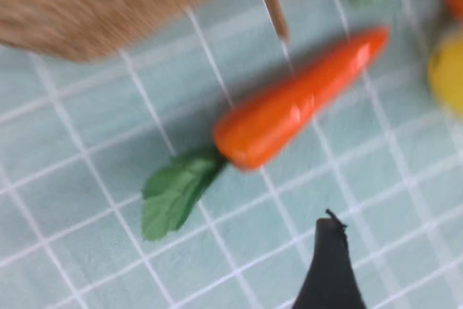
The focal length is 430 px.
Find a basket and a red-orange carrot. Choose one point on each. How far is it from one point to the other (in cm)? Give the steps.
Basket: pixel (71, 17), depth ≈ 19.0 cm
Red-orange carrot: pixel (256, 128), depth ≈ 25.4 cm
Gap in the image plane ≈ 9.1 cm
Depth gap = 25.4 − 19.0 = 6.4 cm
Total distance = √(gap in the image plane² + depth gap²) = √(9.1² + 6.4²) = 11.1 cm
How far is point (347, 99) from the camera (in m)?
0.30
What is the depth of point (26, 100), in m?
0.26
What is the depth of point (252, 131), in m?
0.25
